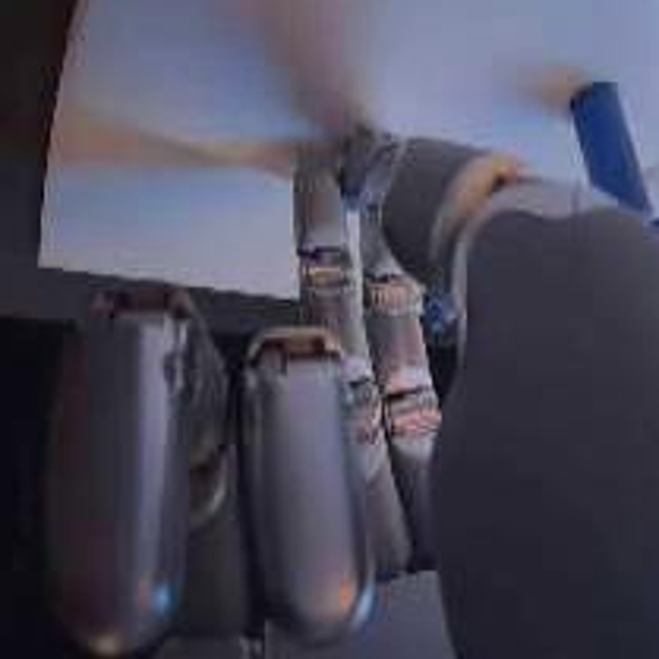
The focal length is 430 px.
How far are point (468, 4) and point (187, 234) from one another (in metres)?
0.13

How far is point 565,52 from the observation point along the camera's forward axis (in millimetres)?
101

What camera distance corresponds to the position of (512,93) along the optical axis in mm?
117

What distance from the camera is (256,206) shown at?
0.17 meters

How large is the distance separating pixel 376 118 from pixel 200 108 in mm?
53

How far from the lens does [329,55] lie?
4.09 inches

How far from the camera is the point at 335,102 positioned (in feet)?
0.39

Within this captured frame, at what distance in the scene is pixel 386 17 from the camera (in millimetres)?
94

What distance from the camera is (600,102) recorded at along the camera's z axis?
0.320ft

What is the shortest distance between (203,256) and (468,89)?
13.5 centimetres

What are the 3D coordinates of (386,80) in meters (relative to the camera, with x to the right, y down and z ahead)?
(0.013, -0.057, 0.113)

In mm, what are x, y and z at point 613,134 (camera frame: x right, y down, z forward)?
(76, -45, 94)

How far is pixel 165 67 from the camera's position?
102mm

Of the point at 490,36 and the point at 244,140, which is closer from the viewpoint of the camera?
the point at 490,36

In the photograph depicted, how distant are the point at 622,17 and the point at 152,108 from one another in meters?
0.13

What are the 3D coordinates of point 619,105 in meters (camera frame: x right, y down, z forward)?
(0.081, -0.055, 0.097)

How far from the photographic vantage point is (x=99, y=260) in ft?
0.61

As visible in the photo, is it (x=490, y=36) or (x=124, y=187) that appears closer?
(x=490, y=36)

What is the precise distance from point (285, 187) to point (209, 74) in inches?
2.11

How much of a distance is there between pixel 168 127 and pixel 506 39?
9.9 cm
